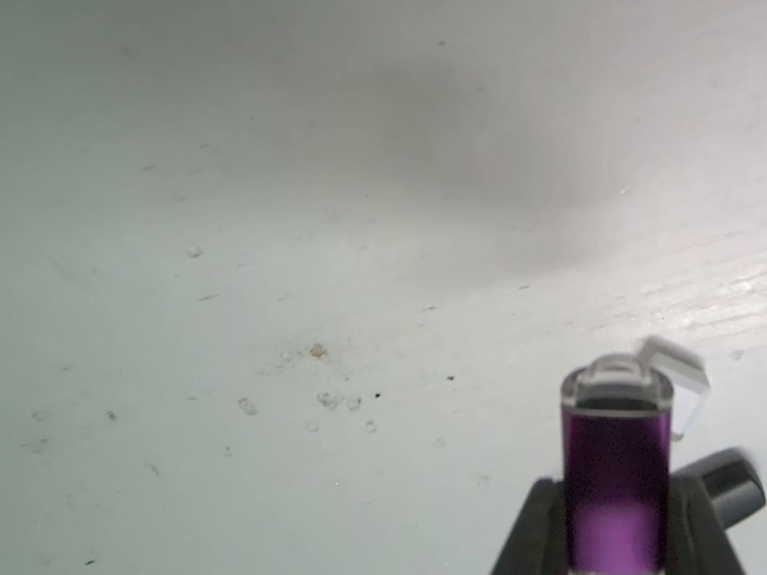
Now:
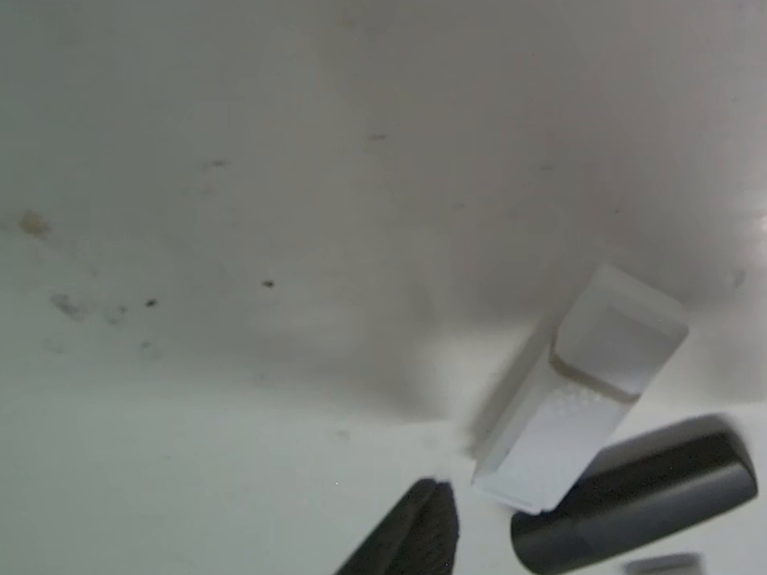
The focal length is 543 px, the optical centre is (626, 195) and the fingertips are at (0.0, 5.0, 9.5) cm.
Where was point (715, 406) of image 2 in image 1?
[733, 442]
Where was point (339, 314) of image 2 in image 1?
[493, 395]
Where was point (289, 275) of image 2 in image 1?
[463, 371]
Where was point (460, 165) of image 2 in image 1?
[572, 300]
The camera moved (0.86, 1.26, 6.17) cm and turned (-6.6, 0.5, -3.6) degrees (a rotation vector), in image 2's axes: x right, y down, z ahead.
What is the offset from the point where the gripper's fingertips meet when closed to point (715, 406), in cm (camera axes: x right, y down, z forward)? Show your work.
In image 1: (733, 442)
Lens distortion: small, but non-square pixels can throw off triangulation
Depth ≈ 10.9 cm
Right of the camera ≈ 1.8 cm
Down from the camera ≈ 4.0 cm
From the fingertips = (right, down, depth) − fingertips = (1.8, 4.0, 10.9) − (0.0, 5.0, 9.5) = (1.8, -1.0, 1.4) cm
Between the fingers? no
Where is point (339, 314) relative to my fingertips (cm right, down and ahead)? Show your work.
In image 1: (493, 395)
Lens distortion: small
With the camera's turn undone = (493, 395) rotated by (6.6, -0.5, 3.6) degrees = (483, 318)
Disparity in x = 483 − 339 = 144 px
Pixels from centre = 483 − 626 = -143 px
Depth = (focal length × move right − pixels from centre × move ahead) / disparity = (543 × 0.86 − (-143) × 6.17) / 144 = (466.98 − (-882.31)) / 144 = 1349.29 / 144 = 9.4 cm
Right of the camera ≈ -5.0 cm
Down from the camera ≈ 1.9 cm
From the fingertips = (right, down, depth) − fingertips = (-5.0, 1.9, 9.4) − (0.0, 5.0, 9.5) = (-5.0, -3.1, -0.1) cm
Between the fingers? no
